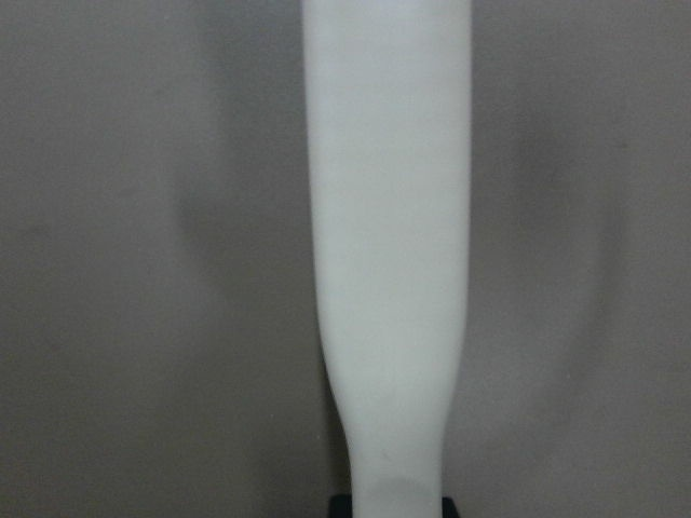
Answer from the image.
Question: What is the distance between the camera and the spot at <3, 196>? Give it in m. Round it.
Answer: 0.23m.

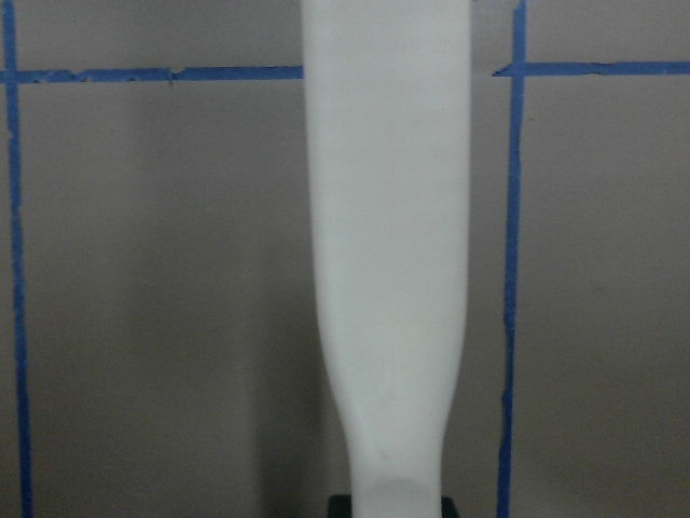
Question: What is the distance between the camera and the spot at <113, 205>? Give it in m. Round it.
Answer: 0.40m.

